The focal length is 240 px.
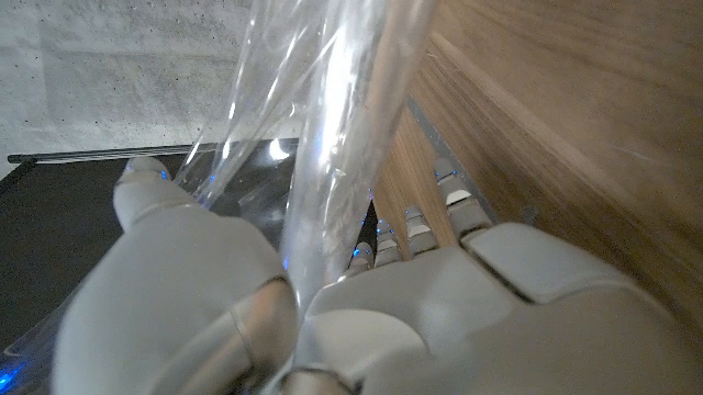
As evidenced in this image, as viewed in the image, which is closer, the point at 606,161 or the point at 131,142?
the point at 606,161

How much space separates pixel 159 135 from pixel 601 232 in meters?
0.963

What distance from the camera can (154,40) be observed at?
0.592 metres

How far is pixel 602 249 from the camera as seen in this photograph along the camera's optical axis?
14.1cm

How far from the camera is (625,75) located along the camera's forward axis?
129 millimetres

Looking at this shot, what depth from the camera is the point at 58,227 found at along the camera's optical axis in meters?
0.509

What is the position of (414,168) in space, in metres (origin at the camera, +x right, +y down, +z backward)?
(0.103, -0.049, -0.368)

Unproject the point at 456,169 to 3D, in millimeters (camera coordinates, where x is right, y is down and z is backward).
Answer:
(121, -35, -269)

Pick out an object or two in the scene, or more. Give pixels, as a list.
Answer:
- roll (352,131)

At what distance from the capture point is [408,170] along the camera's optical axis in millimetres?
390

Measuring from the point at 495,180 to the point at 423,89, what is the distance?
0.570ft

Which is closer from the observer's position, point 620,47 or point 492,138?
point 620,47

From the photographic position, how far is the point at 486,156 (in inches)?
8.91

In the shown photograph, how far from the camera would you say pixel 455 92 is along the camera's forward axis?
269 millimetres

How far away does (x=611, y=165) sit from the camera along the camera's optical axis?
0.446ft

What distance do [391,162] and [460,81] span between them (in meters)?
0.210

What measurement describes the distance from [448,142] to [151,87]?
779 mm

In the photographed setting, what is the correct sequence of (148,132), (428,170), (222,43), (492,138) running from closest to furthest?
1. (492,138)
2. (428,170)
3. (222,43)
4. (148,132)
